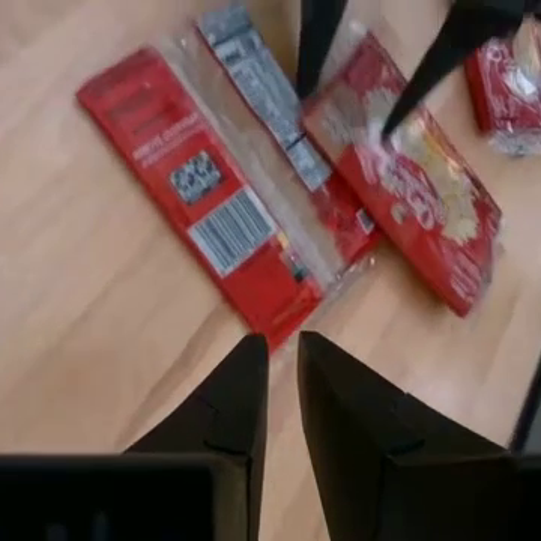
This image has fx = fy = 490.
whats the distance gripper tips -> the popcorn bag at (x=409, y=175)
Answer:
about 22.1 cm
